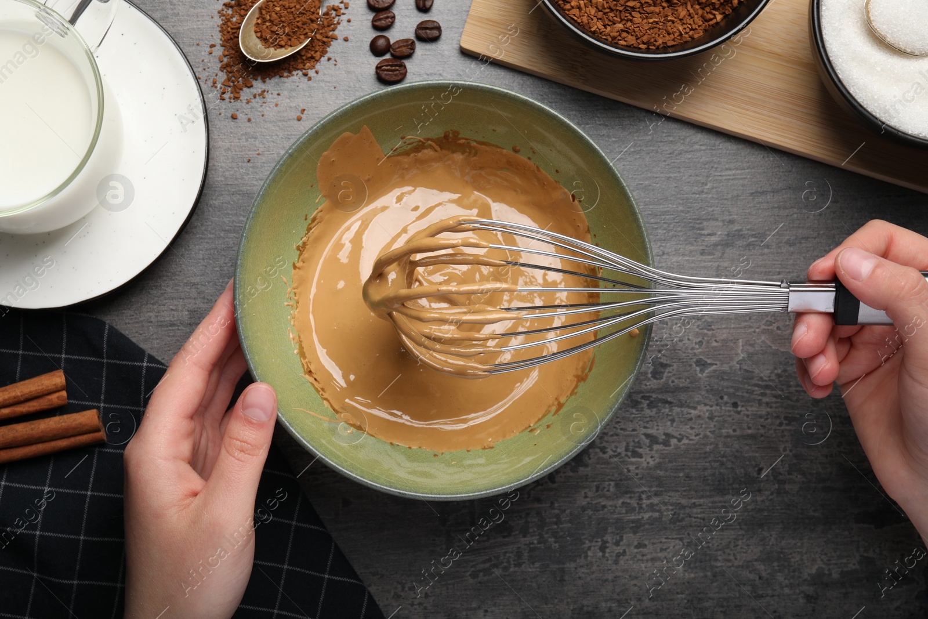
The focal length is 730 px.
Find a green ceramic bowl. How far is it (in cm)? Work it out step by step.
Location: (290, 227)
Endpoints: (402, 493), (461, 82)
Span in pixels = √((461 − 402)² + (493 − 82)²) = 415 px
True span ≈ 19.1 cm
Distance = focal length × true span / span in pixels = 730 × 19.1 / 415 = 33.6 cm
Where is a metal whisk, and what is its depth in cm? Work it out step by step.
Location: (610, 306)
Endpoints: (392, 296), (879, 310)
Span in pixels = √((879 − 392)² + (310 − 296)²) = 487 px
True span ≈ 20.9 cm
Distance = focal length × true span / span in pixels = 730 × 20.9 / 487 = 31.3 cm
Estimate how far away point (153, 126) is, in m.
0.36
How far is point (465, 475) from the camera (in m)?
0.34
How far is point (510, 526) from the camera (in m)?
0.39
